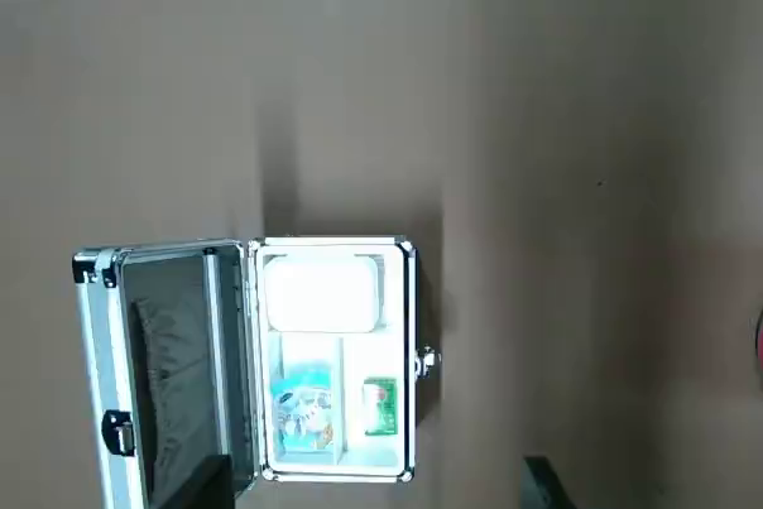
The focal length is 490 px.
Compared with the fingertips, the bluish packet at x=303, y=413 sits off to the side by 4.3 inches left.
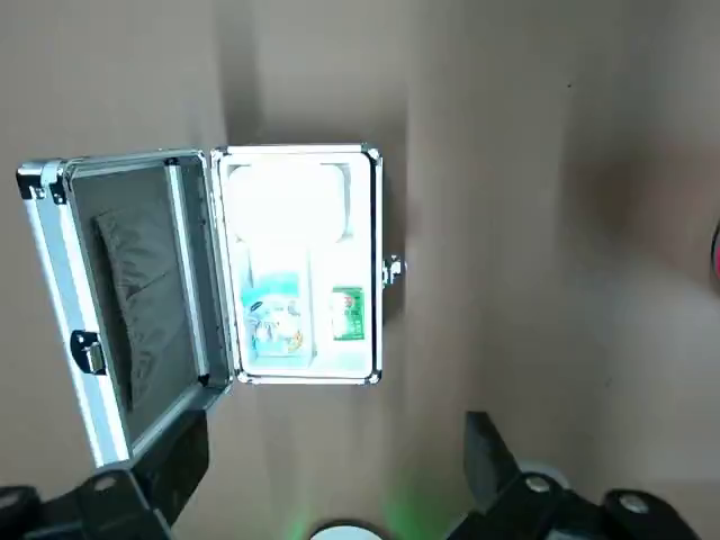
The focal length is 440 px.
Compared with the fingertips, the silver case at x=297, y=226 sits off to the side by 2.4 inches left.
